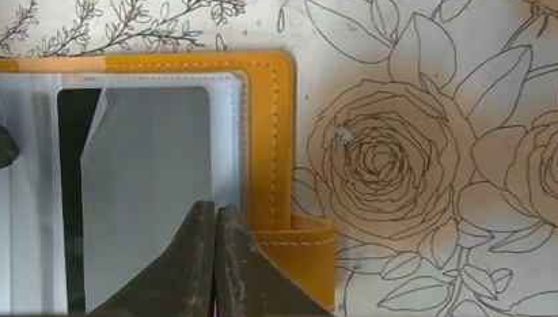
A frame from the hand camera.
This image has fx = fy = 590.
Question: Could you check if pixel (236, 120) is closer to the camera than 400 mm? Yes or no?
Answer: Yes

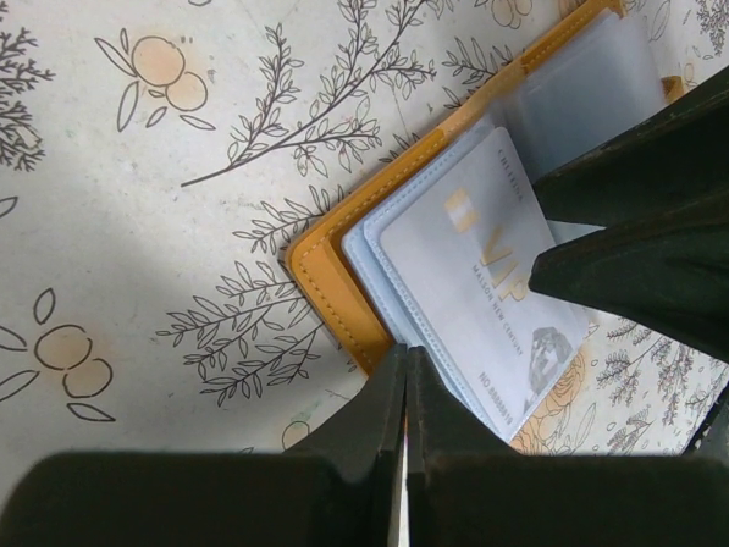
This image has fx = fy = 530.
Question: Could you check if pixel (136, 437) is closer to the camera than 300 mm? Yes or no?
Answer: Yes

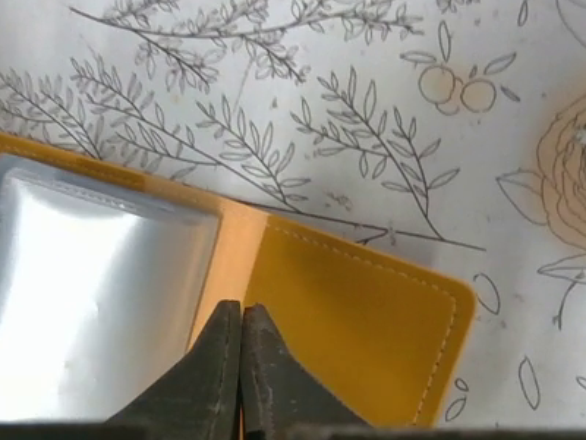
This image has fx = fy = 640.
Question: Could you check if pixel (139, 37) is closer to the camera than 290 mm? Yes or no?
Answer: Yes

